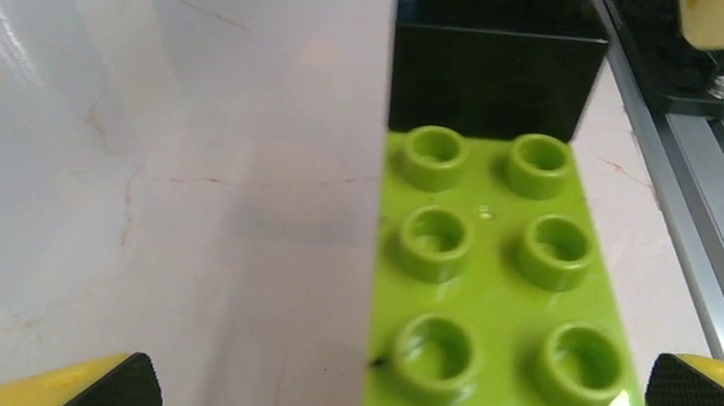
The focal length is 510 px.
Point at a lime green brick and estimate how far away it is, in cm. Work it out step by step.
Location: (500, 364)
Edge pixels: (375, 292), (615, 306)
Size in the image = sqrt((615 - 375)^2 + (306 - 292)^2) = 240 px
Actual size ≈ 3.2 cm
Distance from the camera = focal length * actual size / size in the image = 510 * 3.2 / 240 = 6.8 cm
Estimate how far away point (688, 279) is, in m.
0.197
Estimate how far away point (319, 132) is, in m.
0.240
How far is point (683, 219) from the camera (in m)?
0.218
